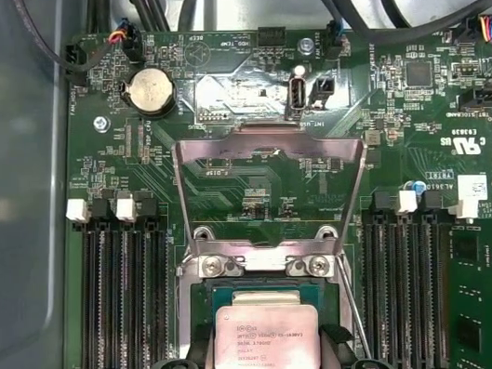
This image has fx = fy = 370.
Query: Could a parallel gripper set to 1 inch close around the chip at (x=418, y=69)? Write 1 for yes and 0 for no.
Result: 1
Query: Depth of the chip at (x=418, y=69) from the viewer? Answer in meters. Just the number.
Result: 0.169
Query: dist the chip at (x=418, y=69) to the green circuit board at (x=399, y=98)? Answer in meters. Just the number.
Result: 0.017
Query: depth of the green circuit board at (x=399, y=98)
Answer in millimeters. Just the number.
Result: 169
